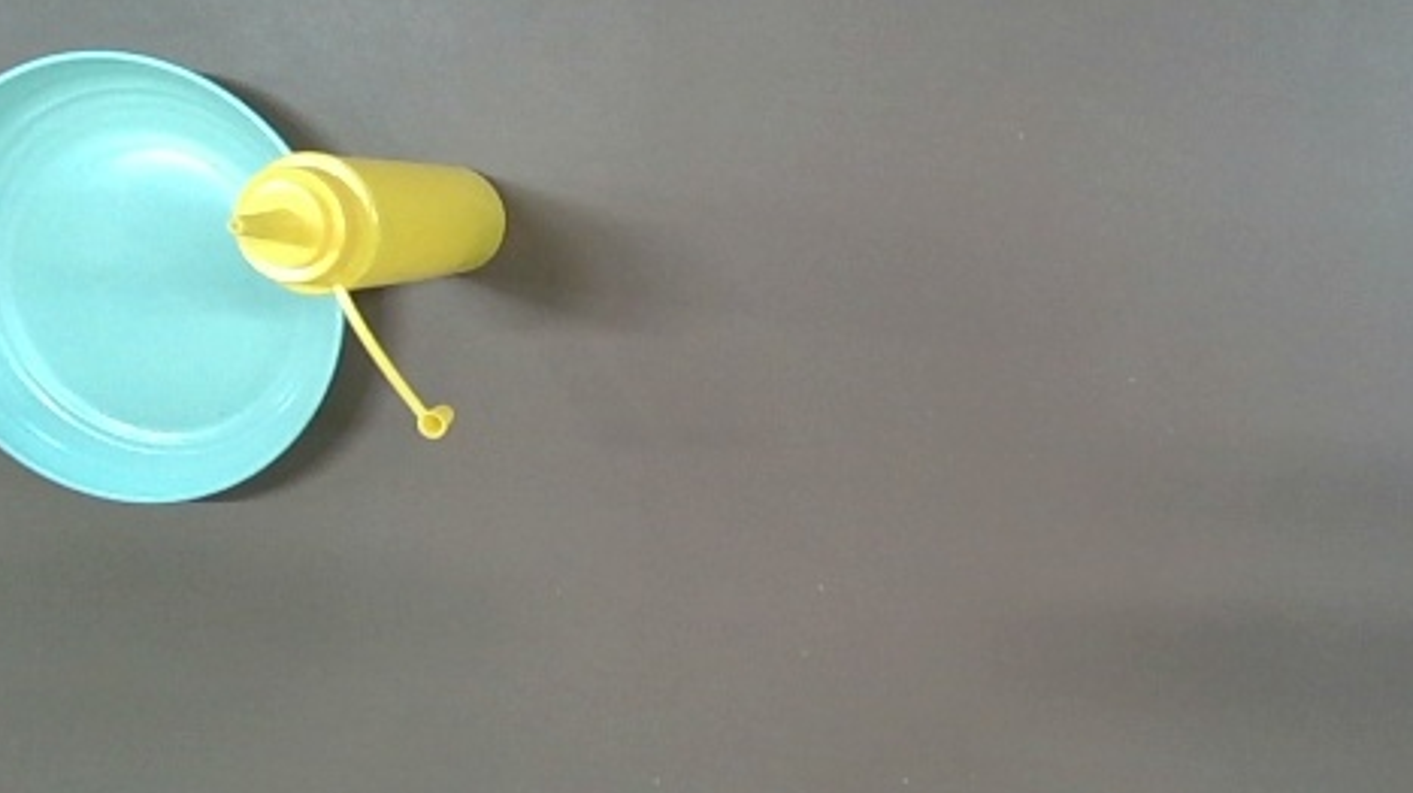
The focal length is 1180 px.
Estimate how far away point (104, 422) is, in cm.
54.1
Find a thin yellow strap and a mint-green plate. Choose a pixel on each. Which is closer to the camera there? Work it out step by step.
Thin yellow strap: pixel (434, 419), depth ≈ 40.8 cm
Mint-green plate: pixel (98, 328), depth ≈ 53.5 cm
Compare the depths: 40.8 < 53.5
Closer: thin yellow strap
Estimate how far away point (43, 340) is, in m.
0.54
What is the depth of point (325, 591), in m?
0.56
